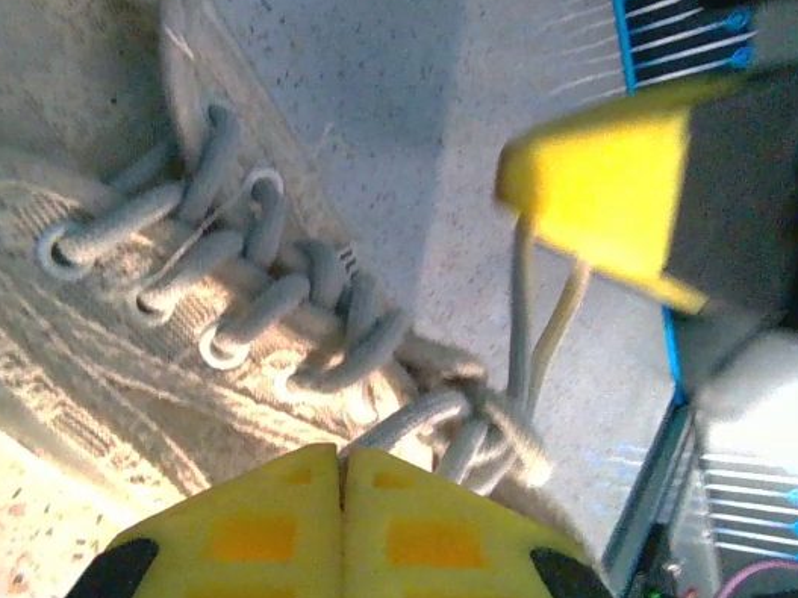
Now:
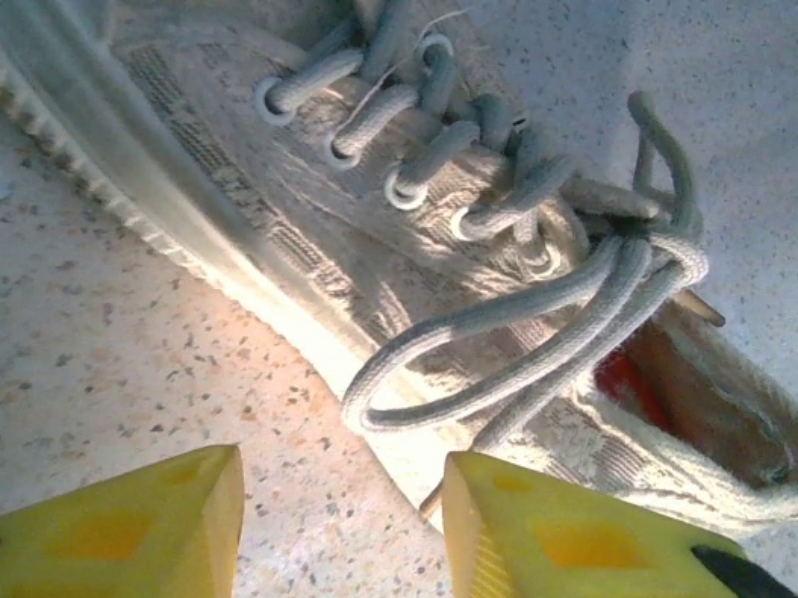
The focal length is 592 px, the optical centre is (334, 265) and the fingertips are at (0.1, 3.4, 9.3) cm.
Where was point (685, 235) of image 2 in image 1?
[519, 412]
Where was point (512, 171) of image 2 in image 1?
[343, 333]
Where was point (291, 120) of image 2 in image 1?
[86, 273]
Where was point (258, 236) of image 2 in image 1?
[33, 419]
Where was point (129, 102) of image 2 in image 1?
out of view
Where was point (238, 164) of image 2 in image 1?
[9, 336]
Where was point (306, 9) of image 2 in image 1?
[115, 121]
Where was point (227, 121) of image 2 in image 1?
out of view
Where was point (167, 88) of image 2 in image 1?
out of view
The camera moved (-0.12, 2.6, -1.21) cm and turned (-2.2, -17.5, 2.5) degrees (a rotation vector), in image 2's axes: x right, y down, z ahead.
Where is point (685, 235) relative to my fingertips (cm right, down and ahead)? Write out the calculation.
Match in image 1: (519, 412)
Lens distortion: small
With the camera's turn undone = (519, 412) rotated by (2.2, 17.5, -2.5) degrees = (750, 396)
Parallax in y = 396 − 235 = 161 px
Pixels from centre = 396 − 265 = 131 px
Depth = (focal length × move down − pixels from centre × move ahead) / parallax = (592 × 2.6 − 131 × (-1.21)) / 161 = (1539.2 − (-158.51)) / 161 = 1697.71 / 161 = 10.5 cm
Right of the camera = (x − centre x) × depth / focal length = (685 − 334) × 10.5 / 592 = 6.2 cm
Down from the camera = (y − centre y) × depth / focal length = (235 − 265) × 10.5 / 592 = -0.5 cm
Offset = (right, down, depth) − fingertips = (6.2, -0.5, 10.5) − (0.1, 3.4, 9.3) = (6.1, -3.9, 1.2) cm
Is that point where the fingertips would close? no
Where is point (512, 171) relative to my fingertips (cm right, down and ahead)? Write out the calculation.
Match in image 1: (343, 333)
Lens distortion: small
With the camera's turn undone = (343, 333) rotated by (2.2, 17.5, -2.5) degrees = (533, 308)
Parallax in y = 308 − 171 = 137 px
Pixels from centre = 308 − 265 = 43 px
Depth = (focal length × move down − pixels from centre × move ahead) / parallax = (592 × 2.6 − 43 × (-1.21)) / 137 = (1539.2 − (-52.03)) / 137 = 1591.23 / 137 = 11.6 cm
Right of the camera = (x − centre x) × depth / focal length = (512 − 334) × 11.6 / 592 = 3.5 cm
Down from the camera = (y − centre y) × depth / focal length = (171 − 265) × 11.6 / 592 = -1.8 cm
Offset = (right, down, depth) − fingertips = (3.5, -1.8, 11.6) − (0.1, 3.4, 9.3) = (3.4, -5.2, 2.3) cm
Is that point where the fingertips would close? no
